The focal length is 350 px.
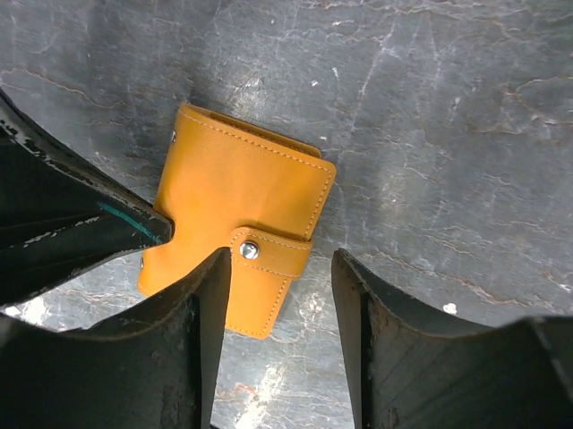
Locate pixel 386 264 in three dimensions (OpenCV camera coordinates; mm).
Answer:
(53, 25, 185)

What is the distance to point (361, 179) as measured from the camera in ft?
0.575

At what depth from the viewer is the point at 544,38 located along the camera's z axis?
14.9cm

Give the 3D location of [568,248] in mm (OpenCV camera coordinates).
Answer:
(139, 16, 170)

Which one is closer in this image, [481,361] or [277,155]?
[481,361]

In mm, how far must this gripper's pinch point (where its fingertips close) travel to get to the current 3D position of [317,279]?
51

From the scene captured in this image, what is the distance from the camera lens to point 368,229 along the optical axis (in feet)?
0.595

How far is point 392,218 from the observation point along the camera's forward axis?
7.01 inches

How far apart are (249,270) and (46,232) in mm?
88

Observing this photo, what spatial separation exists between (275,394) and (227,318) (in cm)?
6.8

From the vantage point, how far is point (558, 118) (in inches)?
6.13

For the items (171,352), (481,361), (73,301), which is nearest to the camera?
(481,361)

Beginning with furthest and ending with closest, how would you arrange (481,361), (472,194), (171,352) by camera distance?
(472,194)
(171,352)
(481,361)

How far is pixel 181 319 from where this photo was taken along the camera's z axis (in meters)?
0.080

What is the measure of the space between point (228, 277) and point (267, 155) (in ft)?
0.184

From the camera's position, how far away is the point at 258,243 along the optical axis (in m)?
0.169

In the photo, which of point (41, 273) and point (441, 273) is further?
point (441, 273)

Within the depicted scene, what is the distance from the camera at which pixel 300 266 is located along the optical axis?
17.5cm

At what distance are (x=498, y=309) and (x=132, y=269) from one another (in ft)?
0.675

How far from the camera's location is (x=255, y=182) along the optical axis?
16.1 centimetres

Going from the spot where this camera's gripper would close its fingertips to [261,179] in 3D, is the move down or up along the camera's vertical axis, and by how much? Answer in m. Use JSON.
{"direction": "up", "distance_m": 0.034}

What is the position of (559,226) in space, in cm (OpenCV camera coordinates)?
(13.2, 0.5, 16.8)

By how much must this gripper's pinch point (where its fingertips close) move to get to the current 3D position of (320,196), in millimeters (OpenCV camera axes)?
(19, -27, 15)

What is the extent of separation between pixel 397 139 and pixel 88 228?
144mm

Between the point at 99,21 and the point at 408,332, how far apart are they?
0.650ft

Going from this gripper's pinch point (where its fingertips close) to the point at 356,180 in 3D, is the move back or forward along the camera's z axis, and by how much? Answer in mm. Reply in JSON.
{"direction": "forward", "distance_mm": 26}

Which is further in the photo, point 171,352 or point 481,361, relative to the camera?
point 171,352
